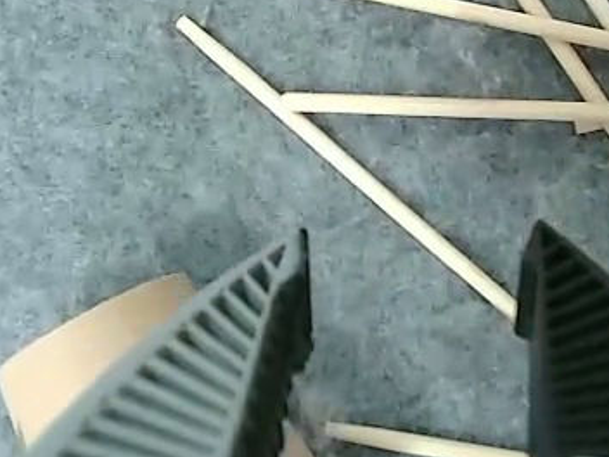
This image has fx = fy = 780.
Operator: Estimate the distance between the camera and the point at 232,416. Use millimetres. Leave out the unit.
Robot: 96
Operator: Could you estimate how far the point at 182,77 is from the camera in millimetres? Leave out the unit.
Robot: 234
Operator: Estimate depth: the point at 564,334. Use millimetres. Leave out the unit.
Robot: 104
Operator: Distance, the point at 564,334 to the point at 182,77 in millimetres? Leave out the unit.
Robot: 160
Operator: Does the camera see the point at 170,419 at a greater distance than the point at 480,279?
Robot: nope
Operator: Can you tell how far the point at 561,170 is from the camera in millimetres? Leave out the unit.
Robot: 221
